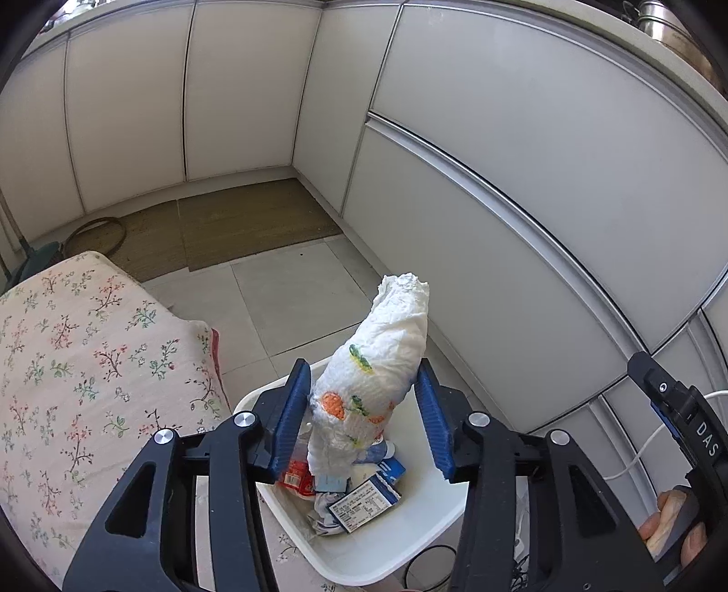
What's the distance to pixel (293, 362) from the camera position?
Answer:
Around 57.9 cm
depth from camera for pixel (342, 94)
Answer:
Around 61.4 cm
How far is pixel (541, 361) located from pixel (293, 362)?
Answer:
Around 49.1 cm
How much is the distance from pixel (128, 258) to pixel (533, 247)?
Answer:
Around 99.2 cm
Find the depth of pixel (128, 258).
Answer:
Around 61.1 cm
